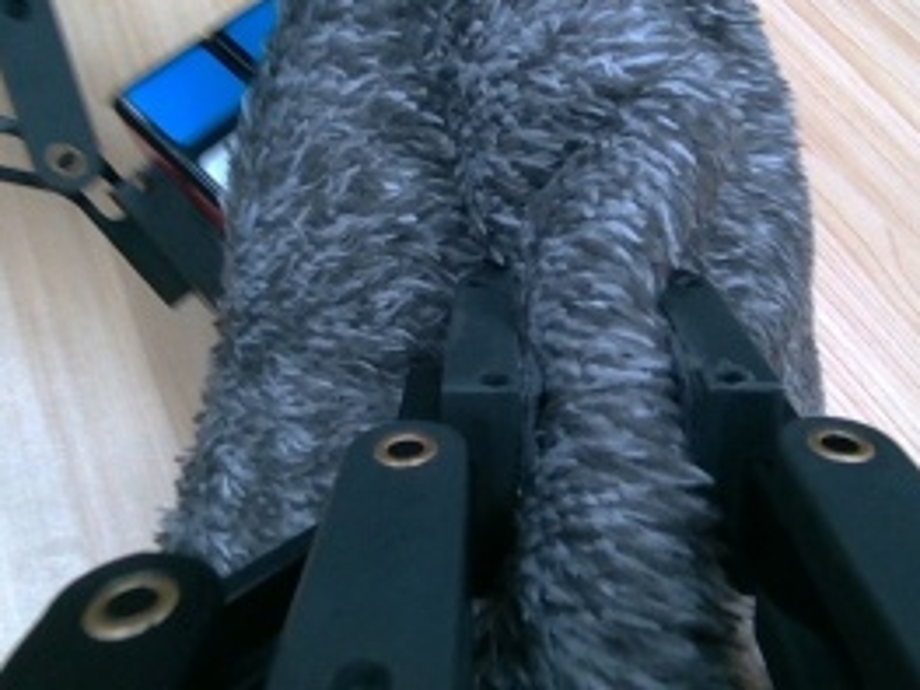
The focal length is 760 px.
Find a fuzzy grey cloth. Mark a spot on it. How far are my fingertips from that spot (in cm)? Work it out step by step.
Where the fingertips would meet: pixel (575, 327), depth ≈ 11.2 cm
Fuzzy grey cloth: pixel (547, 148), depth ≈ 9.5 cm
Ahead = object depth − fingertip depth = 9.5 − 11.2 = -1.7 cm
Right of the fingertips ≈ -0.5 cm
Down from the fingertips ≈ -2.4 cm
Straight-line distance = √(ahead² + right² + down²) = √((-1.7)² + (-0.5)² + (-2.4)²) = 3.0 cm
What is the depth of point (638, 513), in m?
0.075
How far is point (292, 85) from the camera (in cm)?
9.9
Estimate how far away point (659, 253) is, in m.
0.091
